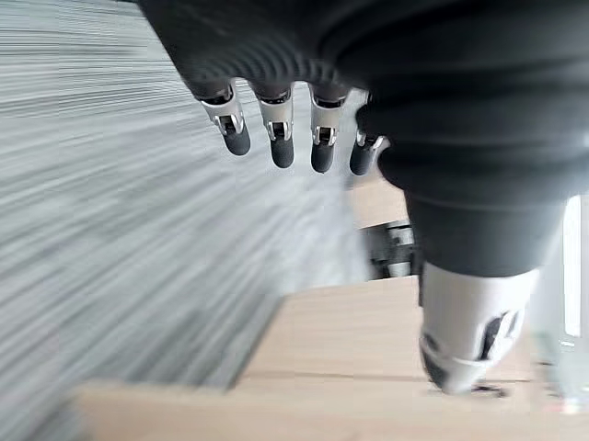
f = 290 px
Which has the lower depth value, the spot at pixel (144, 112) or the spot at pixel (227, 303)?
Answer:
the spot at pixel (144, 112)
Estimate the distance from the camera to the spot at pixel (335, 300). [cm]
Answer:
109.5 cm
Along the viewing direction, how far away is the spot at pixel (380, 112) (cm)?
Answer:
6.4 cm
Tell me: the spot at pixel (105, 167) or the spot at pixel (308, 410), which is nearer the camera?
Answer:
the spot at pixel (308, 410)
